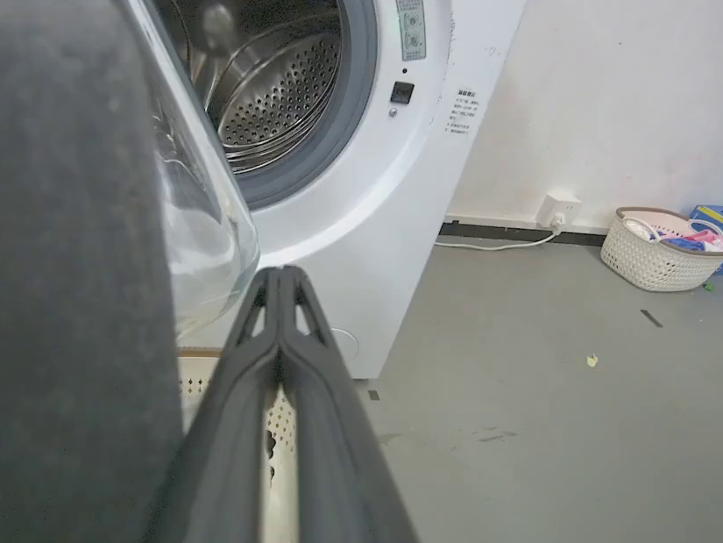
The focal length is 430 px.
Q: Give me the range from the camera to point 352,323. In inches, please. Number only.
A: 25.0
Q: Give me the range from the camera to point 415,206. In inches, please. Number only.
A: 21.1
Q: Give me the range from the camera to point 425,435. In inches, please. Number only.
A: 27.9
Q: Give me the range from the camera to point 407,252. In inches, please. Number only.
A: 22.7
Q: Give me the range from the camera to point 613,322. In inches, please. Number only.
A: 43.9
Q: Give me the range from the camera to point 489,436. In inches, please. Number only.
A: 29.2
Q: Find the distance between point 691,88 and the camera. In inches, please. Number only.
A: 46.8
